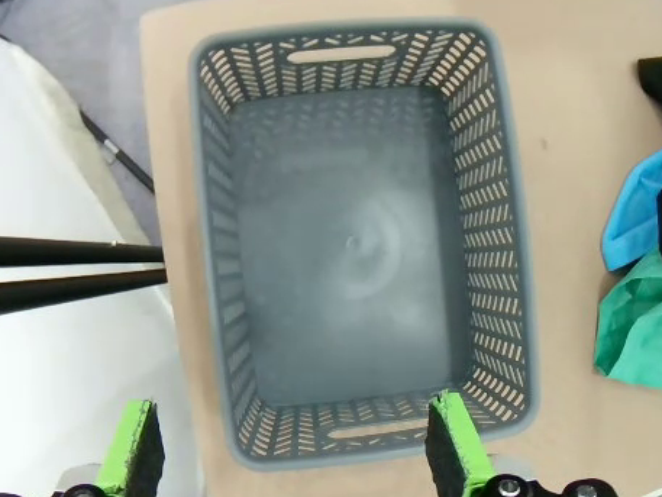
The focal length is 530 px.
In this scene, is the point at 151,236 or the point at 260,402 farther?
the point at 151,236

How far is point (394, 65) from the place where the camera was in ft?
1.382

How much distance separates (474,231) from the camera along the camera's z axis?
1.462 feet

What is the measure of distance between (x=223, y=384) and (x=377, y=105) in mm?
283

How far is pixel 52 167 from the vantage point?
1.104 meters

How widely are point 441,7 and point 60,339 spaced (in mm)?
686

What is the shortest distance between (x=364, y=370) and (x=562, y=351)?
0.202 m

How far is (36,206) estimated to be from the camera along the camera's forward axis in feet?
3.062

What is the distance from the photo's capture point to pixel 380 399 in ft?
1.510

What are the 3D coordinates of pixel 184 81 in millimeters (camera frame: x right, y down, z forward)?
(-136, -158, 466)

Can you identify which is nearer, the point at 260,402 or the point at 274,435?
the point at 274,435

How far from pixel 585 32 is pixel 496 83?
0.773ft

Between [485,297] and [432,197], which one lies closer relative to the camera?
[485,297]

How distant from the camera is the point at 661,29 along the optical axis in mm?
499

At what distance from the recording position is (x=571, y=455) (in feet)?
1.587

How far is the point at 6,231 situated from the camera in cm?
77.8

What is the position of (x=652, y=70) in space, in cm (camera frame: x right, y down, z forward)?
(34.9, -19.6, 47.5)
